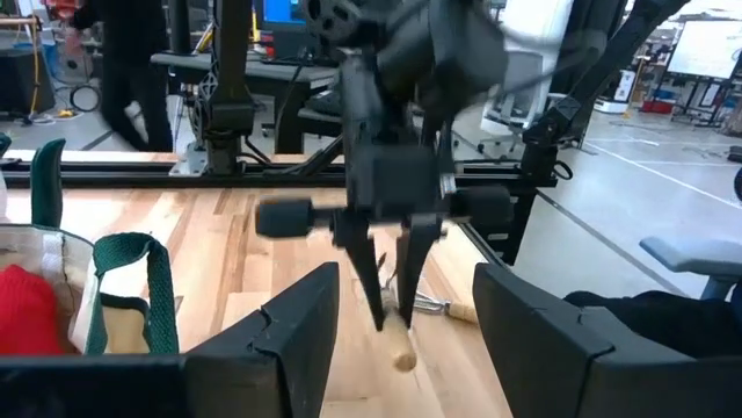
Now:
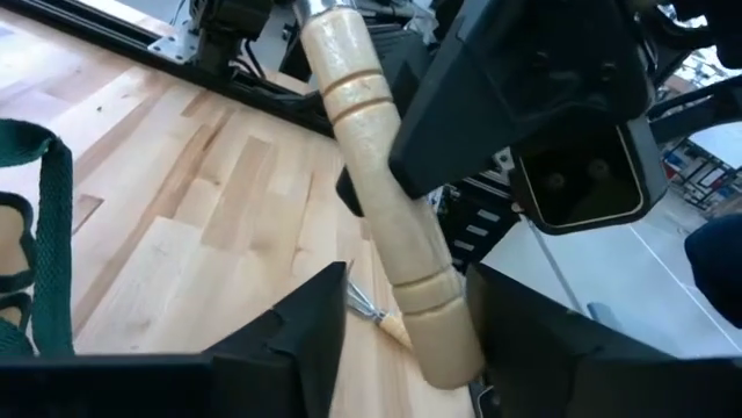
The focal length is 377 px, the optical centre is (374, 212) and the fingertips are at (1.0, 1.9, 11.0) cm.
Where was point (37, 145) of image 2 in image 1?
[142, 249]
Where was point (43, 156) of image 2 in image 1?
[147, 257]
